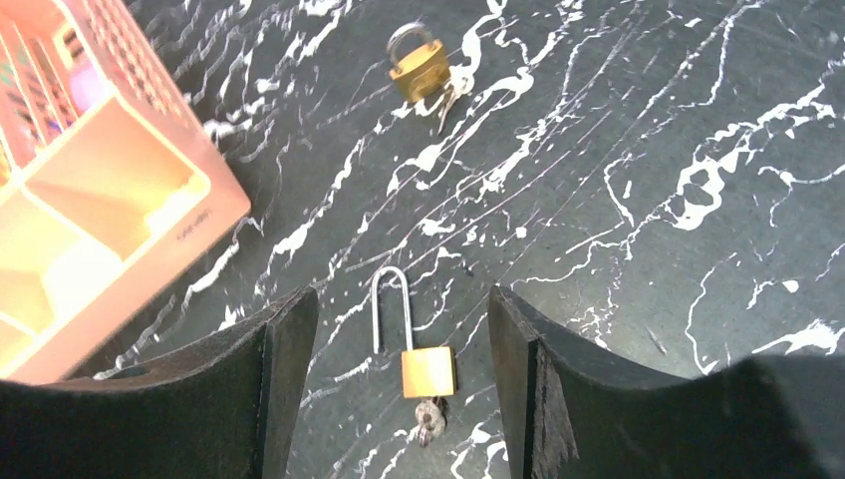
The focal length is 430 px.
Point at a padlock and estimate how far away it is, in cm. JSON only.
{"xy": [421, 70], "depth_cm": 27.5}
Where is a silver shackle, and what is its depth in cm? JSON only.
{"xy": [386, 269], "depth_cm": 27.4}
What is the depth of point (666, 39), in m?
0.26
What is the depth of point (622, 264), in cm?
23.8
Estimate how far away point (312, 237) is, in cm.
29.7
